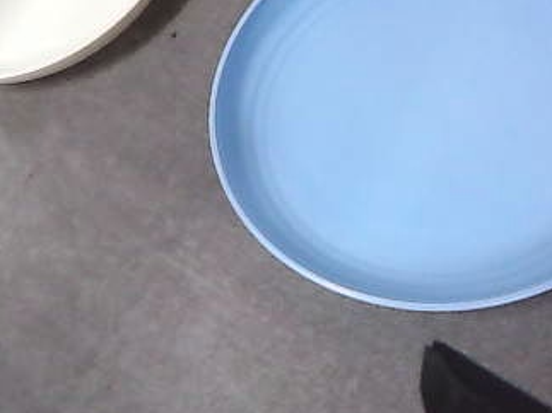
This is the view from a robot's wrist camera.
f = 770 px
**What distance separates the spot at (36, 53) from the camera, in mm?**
Estimated at 426 mm.

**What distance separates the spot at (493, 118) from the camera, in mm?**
Estimated at 356 mm.

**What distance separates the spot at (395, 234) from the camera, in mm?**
Estimated at 346 mm.

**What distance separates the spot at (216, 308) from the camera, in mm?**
Estimated at 356 mm.

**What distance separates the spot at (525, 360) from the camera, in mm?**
Estimated at 321 mm.

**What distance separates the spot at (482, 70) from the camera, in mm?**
Estimated at 365 mm.

